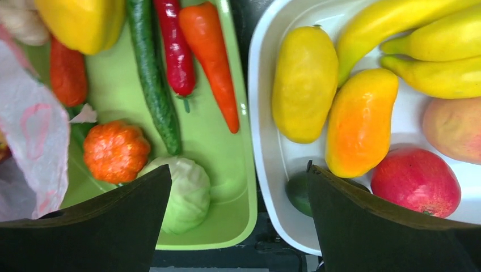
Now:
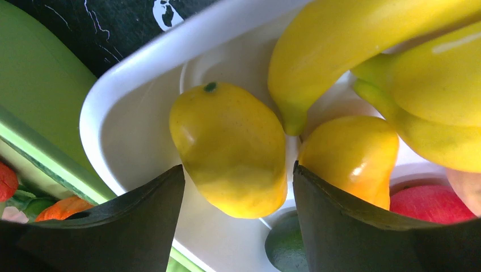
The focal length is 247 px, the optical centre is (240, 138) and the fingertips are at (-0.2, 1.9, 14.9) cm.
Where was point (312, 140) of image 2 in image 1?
[345, 86]
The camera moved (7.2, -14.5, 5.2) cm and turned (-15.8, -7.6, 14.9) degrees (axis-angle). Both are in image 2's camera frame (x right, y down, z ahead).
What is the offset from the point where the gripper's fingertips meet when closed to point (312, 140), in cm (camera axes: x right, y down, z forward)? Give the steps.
Match in image 1: (345, 86)
Lens distortion: small
Without the rotation = (345, 86) rotated by (15.8, 7.6, -14.9) degrees = (372, -35)
Parallax in y = -35 - 140 = -175 px
Pixels from centre = -35 - 138 = -173 px
Depth = (focal length · move down - pixels from centre · move ahead) / parallax = (247 · (-14.5) - (-173) · 5.2) / (-175) = (-3581.5 - (-899.6)) / (-175) = -2681.9 / (-175) = 15.3 cm
Right of the camera = (x - centre x) · depth / focal length = (312 - 240) · 15.3 / 247 = 4.5 cm
Down from the camera = (y - centre y) · depth / focal length = (140 - 138) · 15.3 / 247 = 0.1 cm
Offset = (right, down, depth) - fingertips = (4.5, 0.1, 15.3) - (-0.2, 1.9, 14.9) = (4.7, -1.8, 0.4) cm
Between the fingers? no
